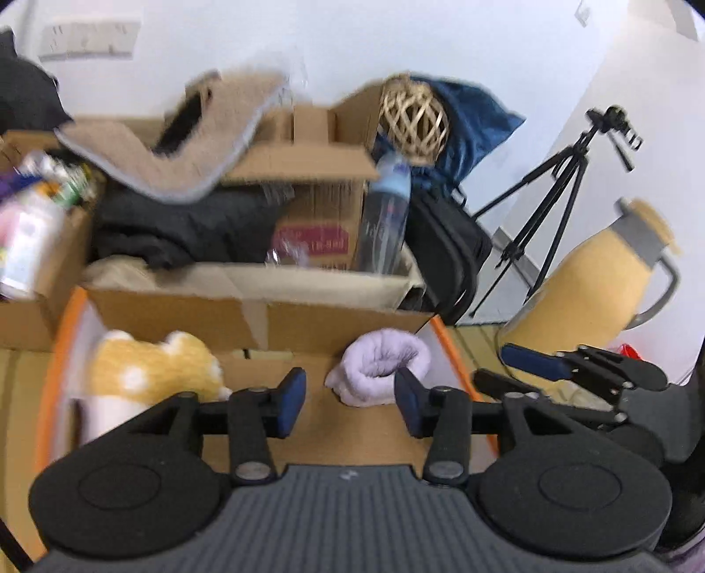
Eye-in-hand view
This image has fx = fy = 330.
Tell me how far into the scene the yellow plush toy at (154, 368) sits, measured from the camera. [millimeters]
about 188 millimeters
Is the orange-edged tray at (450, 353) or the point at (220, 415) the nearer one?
the point at (220, 415)
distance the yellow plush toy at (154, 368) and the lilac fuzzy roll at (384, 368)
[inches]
about 7.3 inches
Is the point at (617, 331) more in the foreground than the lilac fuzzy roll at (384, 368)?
no
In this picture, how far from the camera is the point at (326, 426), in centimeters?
about 26.9 centimeters
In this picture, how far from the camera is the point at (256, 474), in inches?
about 2.3 inches
